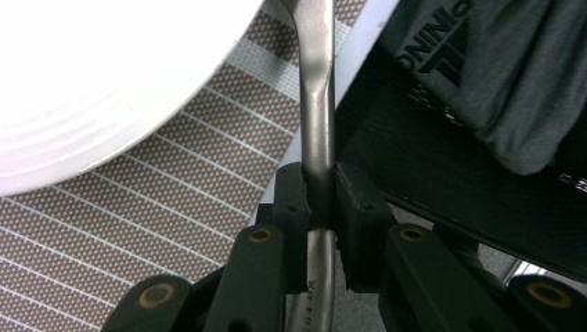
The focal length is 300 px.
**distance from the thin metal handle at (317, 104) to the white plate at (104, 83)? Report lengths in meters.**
0.062 m.

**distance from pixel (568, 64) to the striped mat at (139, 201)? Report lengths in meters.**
0.257 m.

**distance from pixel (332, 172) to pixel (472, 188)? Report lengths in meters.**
0.206 m.

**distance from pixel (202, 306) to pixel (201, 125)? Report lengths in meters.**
0.073 m.

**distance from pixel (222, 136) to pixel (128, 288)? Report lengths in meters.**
0.078 m.

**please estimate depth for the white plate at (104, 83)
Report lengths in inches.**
3.4 in.

